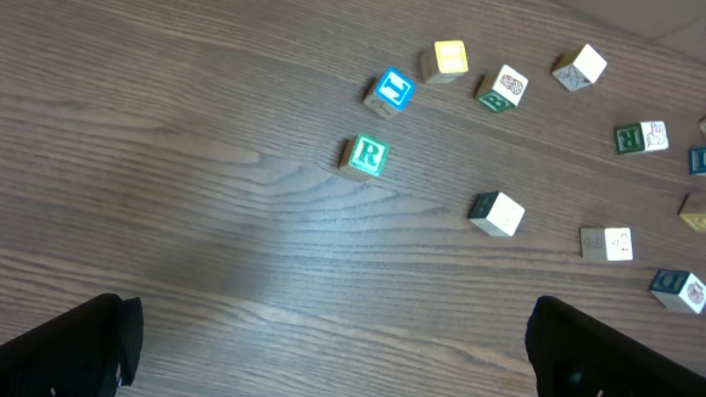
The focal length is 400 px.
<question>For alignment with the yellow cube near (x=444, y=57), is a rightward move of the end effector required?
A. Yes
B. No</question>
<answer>A</answer>
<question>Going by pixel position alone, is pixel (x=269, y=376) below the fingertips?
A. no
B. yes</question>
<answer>B</answer>
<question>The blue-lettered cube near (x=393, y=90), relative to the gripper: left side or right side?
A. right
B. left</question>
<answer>A</answer>
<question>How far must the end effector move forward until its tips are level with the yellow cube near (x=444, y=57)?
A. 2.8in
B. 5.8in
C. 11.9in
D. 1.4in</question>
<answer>C</answer>
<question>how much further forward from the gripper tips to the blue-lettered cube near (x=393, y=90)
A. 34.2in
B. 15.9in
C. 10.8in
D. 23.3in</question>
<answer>C</answer>
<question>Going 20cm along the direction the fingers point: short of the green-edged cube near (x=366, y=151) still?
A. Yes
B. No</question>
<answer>A</answer>
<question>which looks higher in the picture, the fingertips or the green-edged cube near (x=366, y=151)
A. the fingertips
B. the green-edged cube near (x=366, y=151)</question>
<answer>B</answer>
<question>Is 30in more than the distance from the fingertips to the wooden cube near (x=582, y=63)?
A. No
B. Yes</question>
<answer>B</answer>
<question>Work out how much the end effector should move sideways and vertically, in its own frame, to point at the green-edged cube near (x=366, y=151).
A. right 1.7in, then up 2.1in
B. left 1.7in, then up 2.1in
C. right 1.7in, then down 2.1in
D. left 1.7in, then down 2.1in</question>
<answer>C</answer>
